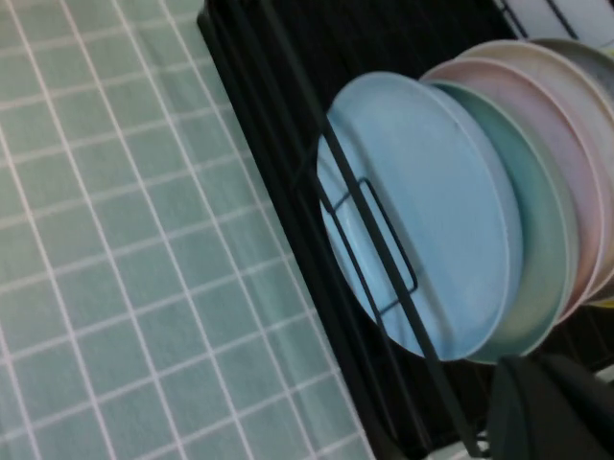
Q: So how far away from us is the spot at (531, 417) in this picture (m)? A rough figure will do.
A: 0.09 m.
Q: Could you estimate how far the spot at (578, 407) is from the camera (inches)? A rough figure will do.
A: 4 in.
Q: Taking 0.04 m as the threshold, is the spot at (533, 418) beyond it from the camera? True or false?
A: True.
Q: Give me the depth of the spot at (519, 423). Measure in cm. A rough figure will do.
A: 9 cm.
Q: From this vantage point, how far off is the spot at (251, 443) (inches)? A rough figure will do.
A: 15 in.
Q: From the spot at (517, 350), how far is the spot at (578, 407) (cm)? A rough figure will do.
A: 25 cm.
